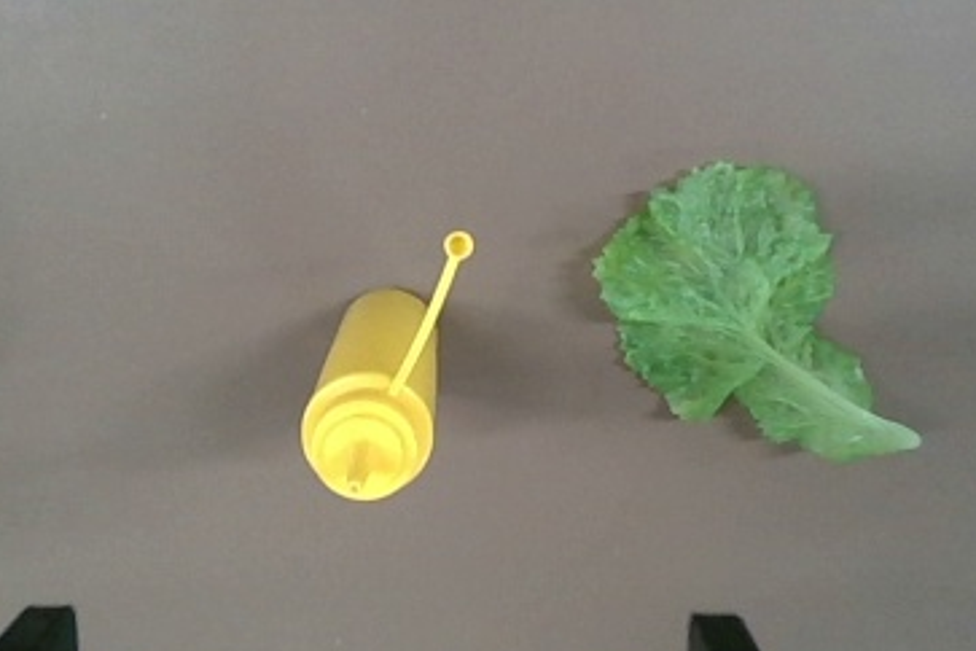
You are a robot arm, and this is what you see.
To push the green lettuce leaf closer to the yellow squeeze bottle at (367, 429), which way in the camera image should the gripper shove it, left or right?
Left.
Sweeping your gaze down the frame from its upper edge, which would you notice first, the yellow squeeze bottle at (367, 429) or the green lettuce leaf?
The green lettuce leaf.
To keep the green lettuce leaf in view, which half of the photo should you cover, the right or left?
Left.
If objects in the photo were listed from top to bottom, which of the green lettuce leaf or the yellow squeeze bottle at (367, 429) would come earlier?
The green lettuce leaf.
